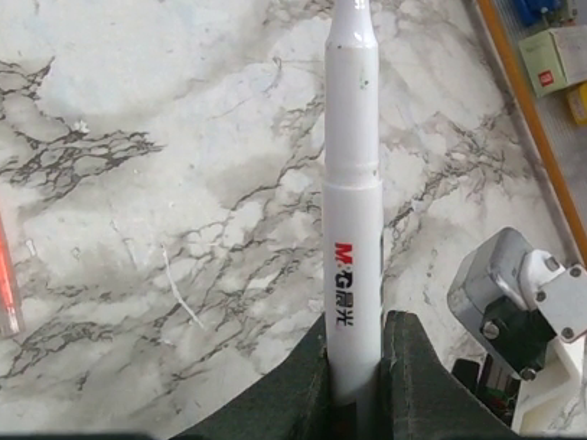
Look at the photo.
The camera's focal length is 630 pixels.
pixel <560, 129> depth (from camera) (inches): 23.8
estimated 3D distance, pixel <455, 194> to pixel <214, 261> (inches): 8.8
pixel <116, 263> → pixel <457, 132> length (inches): 12.0
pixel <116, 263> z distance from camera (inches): 11.2
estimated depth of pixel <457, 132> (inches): 19.3
